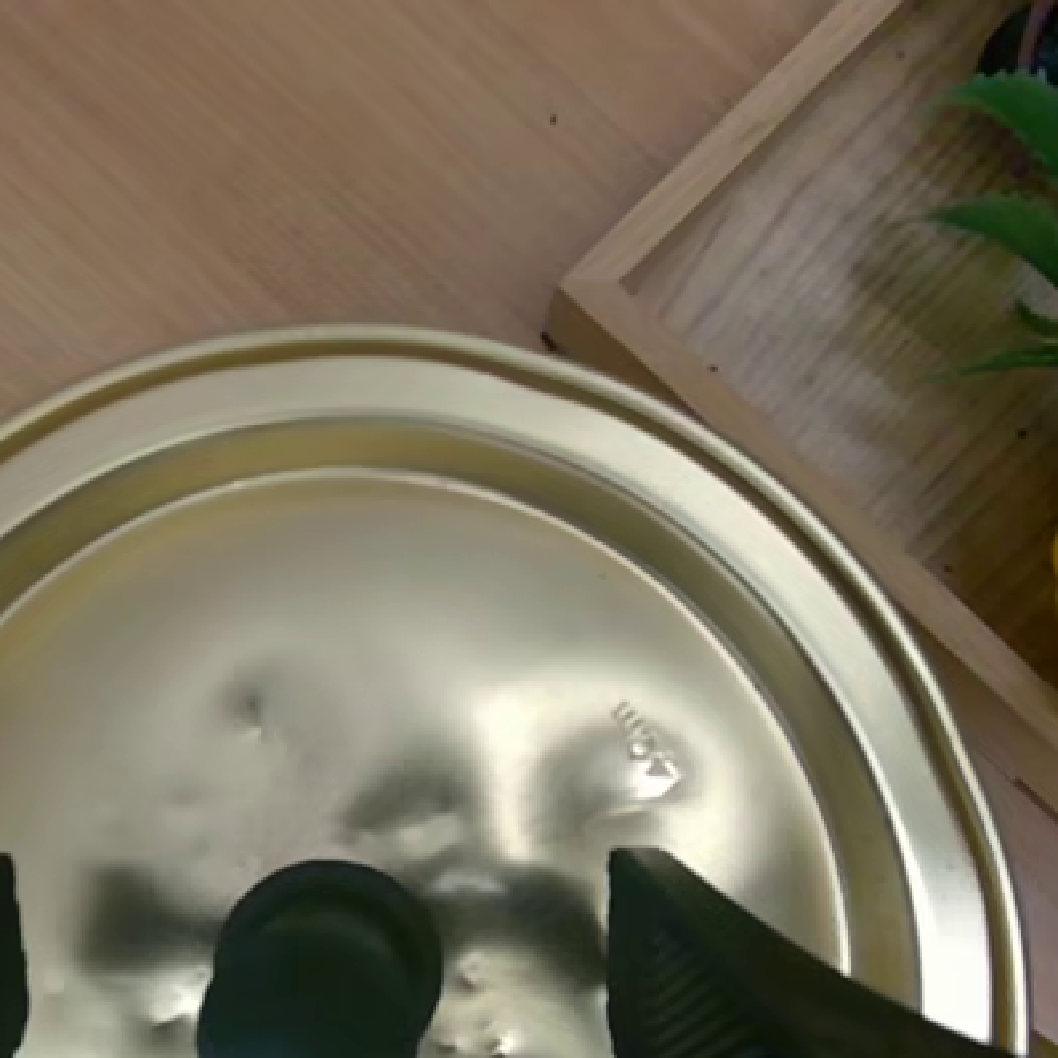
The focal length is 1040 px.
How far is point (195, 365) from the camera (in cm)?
13.7
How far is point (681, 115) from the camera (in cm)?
21.6
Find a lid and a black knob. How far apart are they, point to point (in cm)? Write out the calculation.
Lid: at (423, 610), depth ≈ 13.9 cm
Black knob: at (325, 990), depth ≈ 10.5 cm
Gap in the image plane ≈ 4.1 cm
Depth gap = 13.9 − 10.5 = 3.4 cm
Total distance = √(gap in the image plane² + depth gap²) = √(4.1² + 3.4²) = 5.3 cm
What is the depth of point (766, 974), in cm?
8.1
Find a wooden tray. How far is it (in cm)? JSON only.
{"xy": [780, 291], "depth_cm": 20.3}
